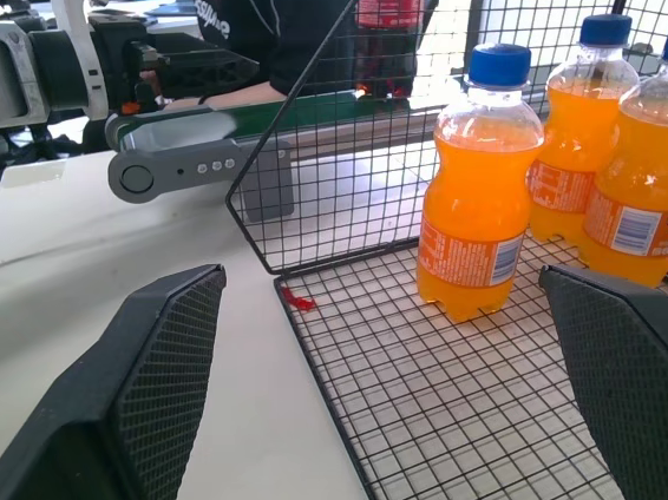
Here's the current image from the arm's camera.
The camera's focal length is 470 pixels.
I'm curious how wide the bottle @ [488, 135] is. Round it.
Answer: 5 centimetres.
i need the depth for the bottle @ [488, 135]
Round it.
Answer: 24 centimetres.
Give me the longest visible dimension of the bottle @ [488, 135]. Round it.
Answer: 16 centimetres.
